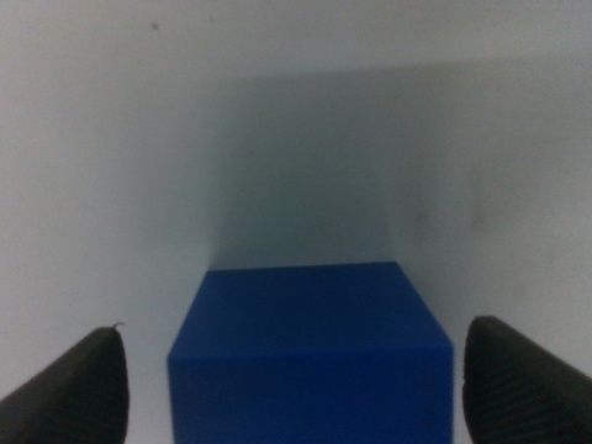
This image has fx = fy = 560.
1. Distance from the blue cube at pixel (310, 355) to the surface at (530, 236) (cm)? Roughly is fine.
8
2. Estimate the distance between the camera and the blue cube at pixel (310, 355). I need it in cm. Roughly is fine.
11
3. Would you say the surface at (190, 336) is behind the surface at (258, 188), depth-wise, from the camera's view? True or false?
false
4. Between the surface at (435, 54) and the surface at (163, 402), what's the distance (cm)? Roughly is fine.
12
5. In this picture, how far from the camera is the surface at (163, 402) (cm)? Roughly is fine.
16
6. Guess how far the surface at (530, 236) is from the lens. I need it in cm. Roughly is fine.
15
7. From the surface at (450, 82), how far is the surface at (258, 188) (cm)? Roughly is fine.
5
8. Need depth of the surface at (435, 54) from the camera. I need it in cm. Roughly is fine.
14
